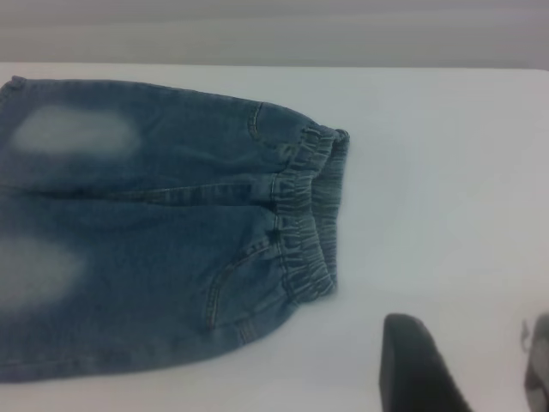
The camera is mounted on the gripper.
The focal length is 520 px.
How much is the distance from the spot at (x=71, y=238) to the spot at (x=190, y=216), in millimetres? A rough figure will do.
122
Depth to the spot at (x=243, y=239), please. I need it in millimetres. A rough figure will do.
515
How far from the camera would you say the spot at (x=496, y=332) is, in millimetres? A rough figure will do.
445
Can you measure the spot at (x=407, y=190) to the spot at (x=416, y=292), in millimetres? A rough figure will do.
125
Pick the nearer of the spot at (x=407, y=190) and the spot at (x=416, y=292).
spot at (x=416, y=292)
